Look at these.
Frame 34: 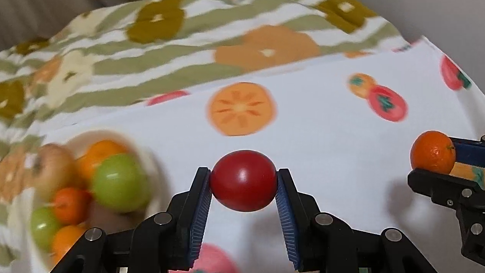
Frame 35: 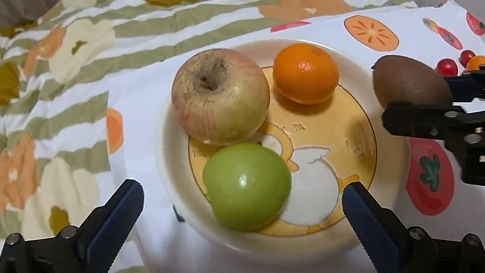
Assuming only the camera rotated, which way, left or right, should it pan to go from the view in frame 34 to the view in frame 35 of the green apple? left
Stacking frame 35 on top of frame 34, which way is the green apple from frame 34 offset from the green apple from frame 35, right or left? left
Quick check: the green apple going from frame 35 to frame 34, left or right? left
